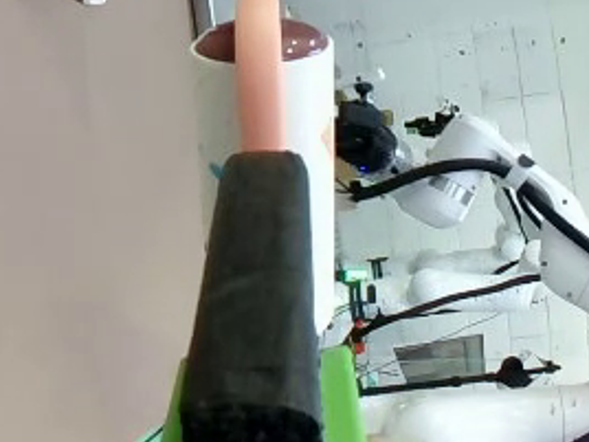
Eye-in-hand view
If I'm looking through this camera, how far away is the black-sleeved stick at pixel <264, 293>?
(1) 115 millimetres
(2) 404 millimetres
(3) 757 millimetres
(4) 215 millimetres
1
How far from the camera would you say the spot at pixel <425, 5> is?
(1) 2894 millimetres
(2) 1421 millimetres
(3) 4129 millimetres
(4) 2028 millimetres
3
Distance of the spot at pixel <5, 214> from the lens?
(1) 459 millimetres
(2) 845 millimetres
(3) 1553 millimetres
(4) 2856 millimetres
1
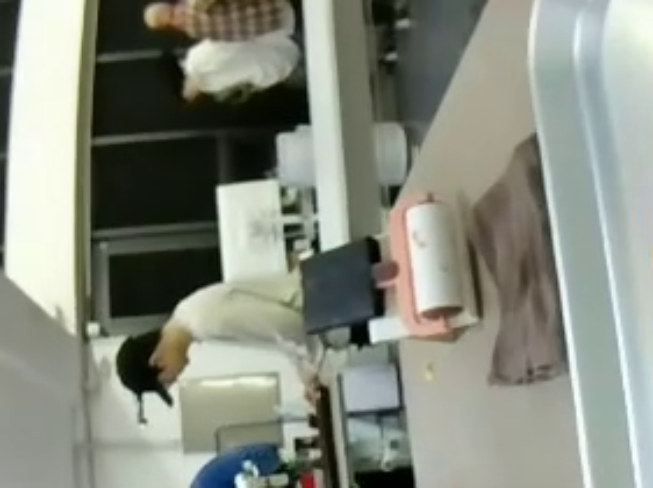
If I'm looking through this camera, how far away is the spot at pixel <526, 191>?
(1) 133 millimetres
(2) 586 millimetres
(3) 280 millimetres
2
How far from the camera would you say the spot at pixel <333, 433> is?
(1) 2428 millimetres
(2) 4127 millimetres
1
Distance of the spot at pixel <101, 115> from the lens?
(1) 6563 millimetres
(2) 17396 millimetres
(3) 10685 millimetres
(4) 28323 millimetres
1
